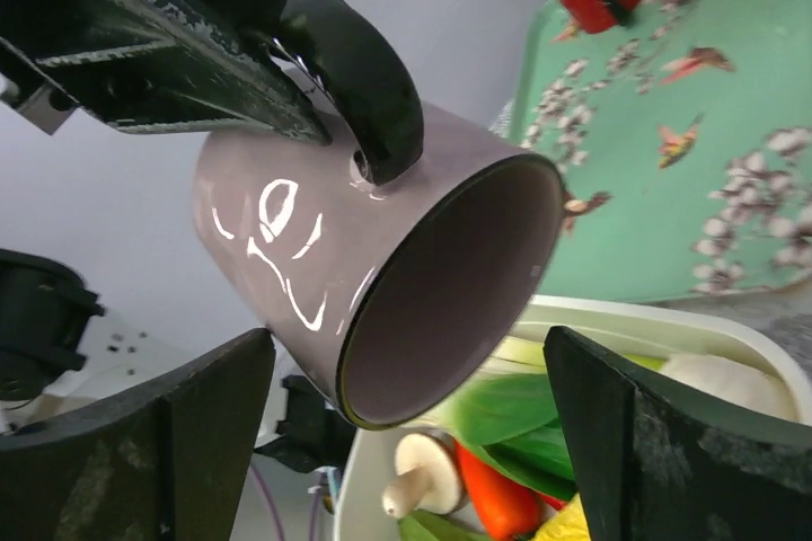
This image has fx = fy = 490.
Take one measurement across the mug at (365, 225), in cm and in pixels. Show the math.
Actual span ≈ 9.7 cm
Edge pixels: (240, 130), (505, 333)
Span in pixels = √((505 - 240)² + (333 - 130)²) = 334 px
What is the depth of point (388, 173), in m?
0.10
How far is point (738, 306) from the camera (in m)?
0.34
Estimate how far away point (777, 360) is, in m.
0.24
